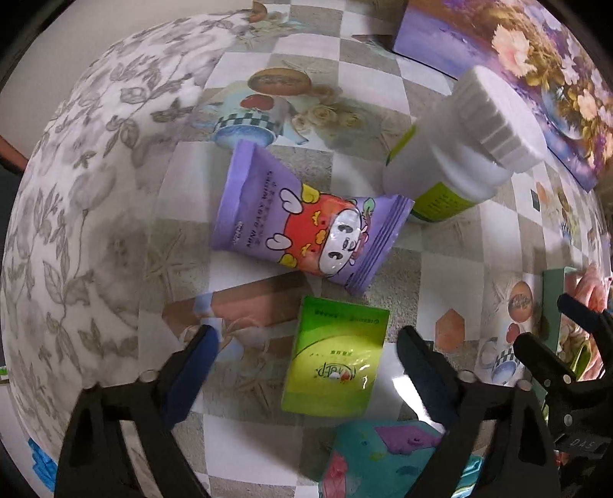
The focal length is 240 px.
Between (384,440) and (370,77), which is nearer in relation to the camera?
(384,440)

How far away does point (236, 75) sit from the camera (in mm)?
154

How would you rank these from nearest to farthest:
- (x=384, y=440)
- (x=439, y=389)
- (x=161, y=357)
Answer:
(x=439, y=389), (x=384, y=440), (x=161, y=357)

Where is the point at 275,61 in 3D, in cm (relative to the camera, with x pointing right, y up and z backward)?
(-2.9, 19.0, -16.0)

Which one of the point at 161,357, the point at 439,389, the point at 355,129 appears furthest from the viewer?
the point at 355,129

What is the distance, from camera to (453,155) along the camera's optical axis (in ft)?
0.261

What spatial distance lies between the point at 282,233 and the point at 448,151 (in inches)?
3.38

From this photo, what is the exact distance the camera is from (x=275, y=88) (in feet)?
0.507

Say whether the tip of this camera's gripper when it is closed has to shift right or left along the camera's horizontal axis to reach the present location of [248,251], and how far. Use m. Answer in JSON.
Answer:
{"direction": "left", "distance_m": 0.030}

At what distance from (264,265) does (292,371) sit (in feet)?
0.203

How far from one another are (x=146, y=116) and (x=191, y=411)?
240 mm

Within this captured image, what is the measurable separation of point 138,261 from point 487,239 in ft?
0.880

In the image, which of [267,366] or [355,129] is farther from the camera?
[355,129]

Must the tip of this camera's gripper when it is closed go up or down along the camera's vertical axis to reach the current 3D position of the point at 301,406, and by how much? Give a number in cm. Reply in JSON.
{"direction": "down", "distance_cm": 3.9}

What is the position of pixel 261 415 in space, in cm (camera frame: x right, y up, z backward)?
(-2.7, -9.6, -12.4)

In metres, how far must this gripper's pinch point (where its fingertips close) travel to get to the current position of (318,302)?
0.023

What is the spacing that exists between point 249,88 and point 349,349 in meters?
0.205

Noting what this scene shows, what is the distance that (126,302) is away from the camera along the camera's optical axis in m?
0.124

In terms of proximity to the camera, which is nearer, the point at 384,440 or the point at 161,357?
the point at 384,440

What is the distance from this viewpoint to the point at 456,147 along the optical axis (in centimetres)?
7.6

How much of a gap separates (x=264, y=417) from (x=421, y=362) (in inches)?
4.01

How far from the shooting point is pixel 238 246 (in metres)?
0.126

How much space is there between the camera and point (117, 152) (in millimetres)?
136

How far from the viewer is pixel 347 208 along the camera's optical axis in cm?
10.1

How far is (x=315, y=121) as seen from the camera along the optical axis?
15.3 centimetres

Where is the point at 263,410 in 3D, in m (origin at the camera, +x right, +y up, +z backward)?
(-0.026, -0.092, -0.125)

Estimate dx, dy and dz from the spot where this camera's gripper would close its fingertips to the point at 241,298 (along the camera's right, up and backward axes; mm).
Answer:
(-37, 14, -2)
